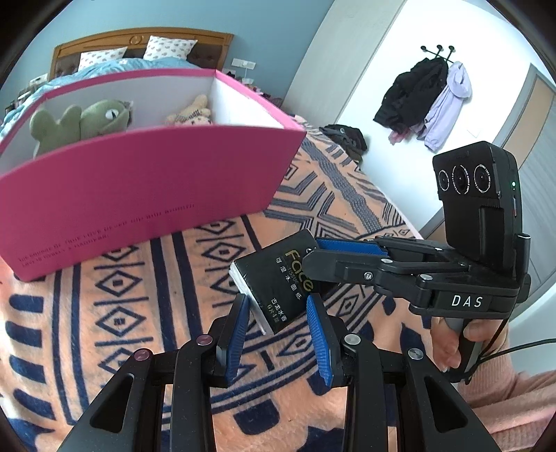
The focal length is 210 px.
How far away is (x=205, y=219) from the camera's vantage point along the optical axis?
0.650ft

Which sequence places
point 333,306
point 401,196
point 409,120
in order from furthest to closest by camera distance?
1. point 401,196
2. point 409,120
3. point 333,306

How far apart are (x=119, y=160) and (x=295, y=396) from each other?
0.205m

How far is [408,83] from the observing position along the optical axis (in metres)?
0.859

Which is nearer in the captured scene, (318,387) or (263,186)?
(318,387)

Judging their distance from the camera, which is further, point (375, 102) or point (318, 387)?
point (375, 102)

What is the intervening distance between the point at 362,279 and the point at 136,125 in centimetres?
37.7

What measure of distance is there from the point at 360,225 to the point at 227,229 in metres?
0.205

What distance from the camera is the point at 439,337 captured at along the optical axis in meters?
0.130

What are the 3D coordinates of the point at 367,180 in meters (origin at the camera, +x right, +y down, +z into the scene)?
(0.195, -0.143, 0.432)

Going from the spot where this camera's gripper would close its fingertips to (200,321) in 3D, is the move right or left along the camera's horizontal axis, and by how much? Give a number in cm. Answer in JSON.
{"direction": "left", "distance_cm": 6.0}

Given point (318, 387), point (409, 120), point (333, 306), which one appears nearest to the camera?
point (318, 387)

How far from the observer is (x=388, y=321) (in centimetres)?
21.7

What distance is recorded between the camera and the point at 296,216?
10.52 inches

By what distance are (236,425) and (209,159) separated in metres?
0.192

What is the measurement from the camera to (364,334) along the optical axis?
19.6 centimetres

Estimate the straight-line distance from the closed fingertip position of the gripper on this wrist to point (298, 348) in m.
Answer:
0.064

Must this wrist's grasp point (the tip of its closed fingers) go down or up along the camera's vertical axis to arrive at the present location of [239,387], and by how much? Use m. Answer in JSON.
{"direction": "down", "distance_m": 0.068}

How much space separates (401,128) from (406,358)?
5.034ft

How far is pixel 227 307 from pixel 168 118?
0.302m

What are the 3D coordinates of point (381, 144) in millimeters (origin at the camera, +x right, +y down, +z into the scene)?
(769, -764, 1367)

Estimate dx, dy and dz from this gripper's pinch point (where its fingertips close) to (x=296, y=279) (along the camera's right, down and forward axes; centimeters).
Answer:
(1.0, -1.4, 0.0)

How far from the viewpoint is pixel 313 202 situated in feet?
0.971

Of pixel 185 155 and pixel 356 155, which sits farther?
pixel 356 155

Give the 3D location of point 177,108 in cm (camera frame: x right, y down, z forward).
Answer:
(-16.9, -22.6, 27.1)

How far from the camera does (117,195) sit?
0.371 feet

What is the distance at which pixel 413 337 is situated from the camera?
21.5cm
